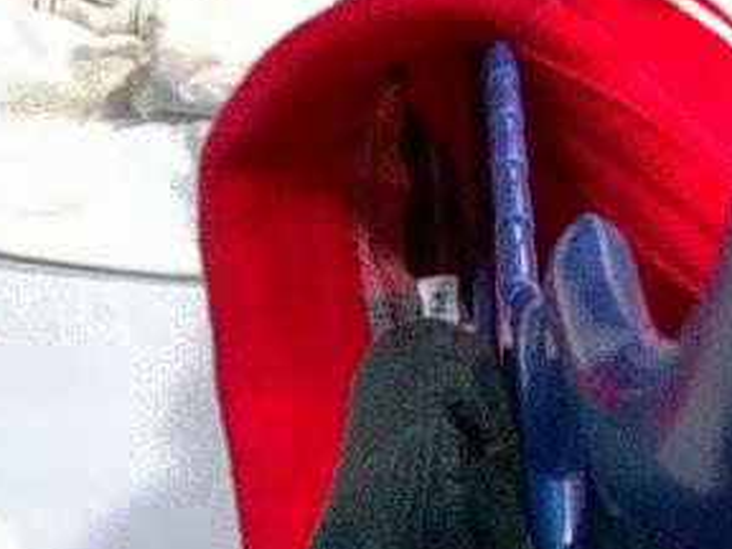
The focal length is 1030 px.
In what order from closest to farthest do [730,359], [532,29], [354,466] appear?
[730,359] → [354,466] → [532,29]

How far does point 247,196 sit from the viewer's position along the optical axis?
16.1cm

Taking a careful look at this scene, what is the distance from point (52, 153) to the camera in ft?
1.090

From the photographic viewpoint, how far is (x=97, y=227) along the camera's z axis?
0.321 meters

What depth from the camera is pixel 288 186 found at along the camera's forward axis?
6.33 inches

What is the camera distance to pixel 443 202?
0.511 feet

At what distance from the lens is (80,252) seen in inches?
12.46

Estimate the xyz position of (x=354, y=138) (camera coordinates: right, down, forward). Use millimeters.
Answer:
(-1, -20, 154)

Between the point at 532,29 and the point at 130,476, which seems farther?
the point at 130,476

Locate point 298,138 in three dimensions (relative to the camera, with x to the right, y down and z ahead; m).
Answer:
(-0.010, -0.020, 0.154)

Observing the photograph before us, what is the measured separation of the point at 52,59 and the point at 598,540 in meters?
0.335

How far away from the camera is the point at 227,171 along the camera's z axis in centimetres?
15.8

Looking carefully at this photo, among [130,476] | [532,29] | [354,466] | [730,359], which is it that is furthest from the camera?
[130,476]

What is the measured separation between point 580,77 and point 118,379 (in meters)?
0.197

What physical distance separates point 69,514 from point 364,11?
0.167 metres

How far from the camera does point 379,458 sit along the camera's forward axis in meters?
0.069

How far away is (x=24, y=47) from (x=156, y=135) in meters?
0.065

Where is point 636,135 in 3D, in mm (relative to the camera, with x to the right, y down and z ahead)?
(33, -17, 125)

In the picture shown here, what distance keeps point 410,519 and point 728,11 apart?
0.107m

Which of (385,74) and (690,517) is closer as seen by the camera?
(690,517)

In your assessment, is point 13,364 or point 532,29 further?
point 13,364

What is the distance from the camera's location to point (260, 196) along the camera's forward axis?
161 mm

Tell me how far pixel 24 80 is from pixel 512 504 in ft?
1.057
